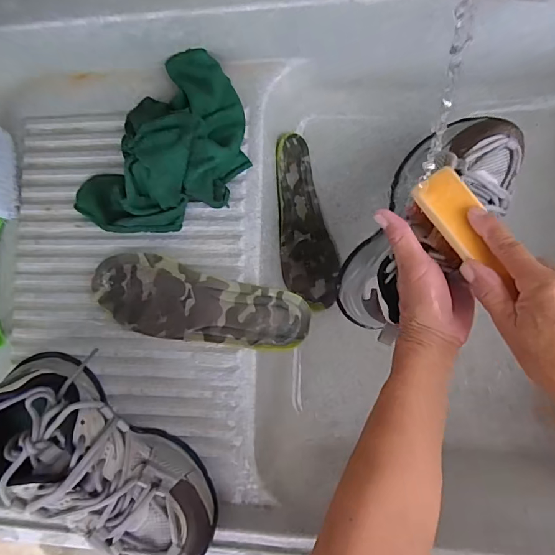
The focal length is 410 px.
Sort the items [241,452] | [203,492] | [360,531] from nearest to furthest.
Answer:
[360,531], [203,492], [241,452]

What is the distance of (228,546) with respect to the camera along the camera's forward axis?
0.377 metres

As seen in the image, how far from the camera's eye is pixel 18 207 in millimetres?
452

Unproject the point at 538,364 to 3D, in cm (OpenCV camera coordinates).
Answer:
(18.5, 6.2, 29.2)

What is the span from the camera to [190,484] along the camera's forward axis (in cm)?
36.1

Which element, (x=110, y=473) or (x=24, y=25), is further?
(x=24, y=25)

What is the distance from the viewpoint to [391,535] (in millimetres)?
279

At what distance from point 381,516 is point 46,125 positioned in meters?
0.501

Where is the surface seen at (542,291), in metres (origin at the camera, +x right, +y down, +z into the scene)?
(0.188, 0.010, 0.293)

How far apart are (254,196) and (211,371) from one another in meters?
0.181

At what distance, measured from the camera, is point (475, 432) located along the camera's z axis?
20.20 inches

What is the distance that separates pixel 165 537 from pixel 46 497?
0.100m

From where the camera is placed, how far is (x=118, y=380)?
0.427 m

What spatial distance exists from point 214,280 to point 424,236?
0.201 metres

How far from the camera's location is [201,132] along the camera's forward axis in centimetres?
38.1

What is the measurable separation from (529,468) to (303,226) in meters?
0.375

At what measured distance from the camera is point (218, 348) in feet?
1.357

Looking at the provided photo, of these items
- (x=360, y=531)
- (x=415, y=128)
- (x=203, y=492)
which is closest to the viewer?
(x=360, y=531)

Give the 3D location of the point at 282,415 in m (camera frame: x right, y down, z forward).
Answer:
(0.006, 0.165, 0.492)

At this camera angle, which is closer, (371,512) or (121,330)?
(371,512)

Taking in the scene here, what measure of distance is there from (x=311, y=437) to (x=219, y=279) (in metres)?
0.257

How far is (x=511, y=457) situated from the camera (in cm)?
47.3

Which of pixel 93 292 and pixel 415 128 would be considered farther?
pixel 415 128
